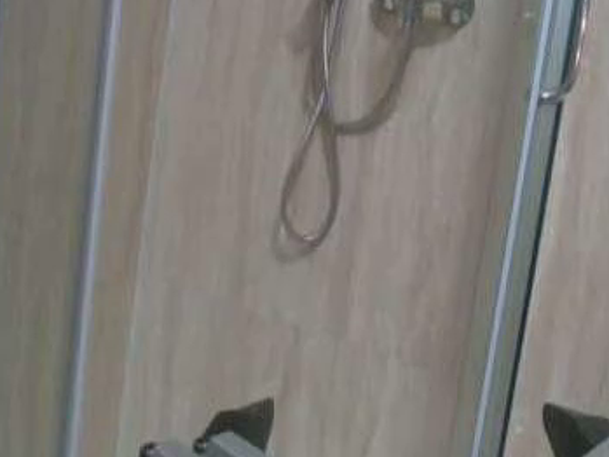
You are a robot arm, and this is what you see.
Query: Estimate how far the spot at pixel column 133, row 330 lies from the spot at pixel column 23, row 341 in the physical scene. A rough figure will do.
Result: 0.3 m
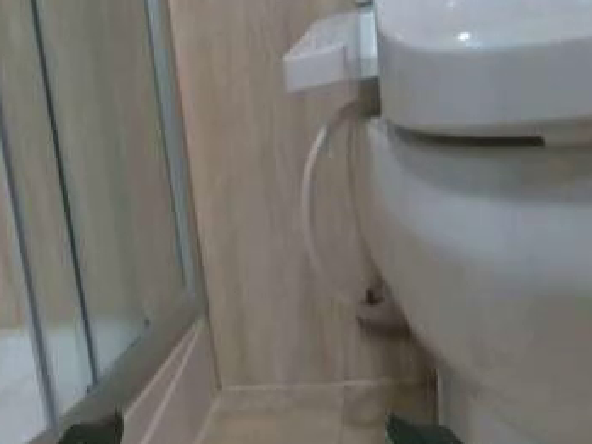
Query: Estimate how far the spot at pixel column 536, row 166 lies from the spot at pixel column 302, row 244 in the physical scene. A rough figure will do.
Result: 0.7 m
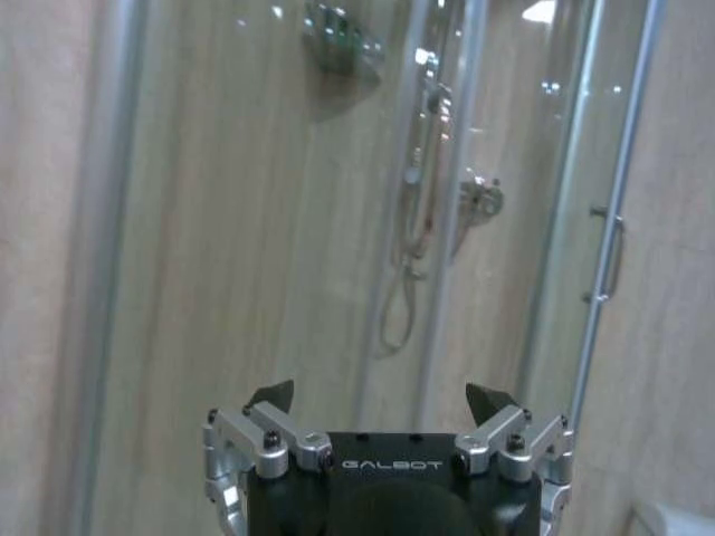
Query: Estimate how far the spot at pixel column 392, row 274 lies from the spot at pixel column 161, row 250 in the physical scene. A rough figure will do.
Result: 0.7 m
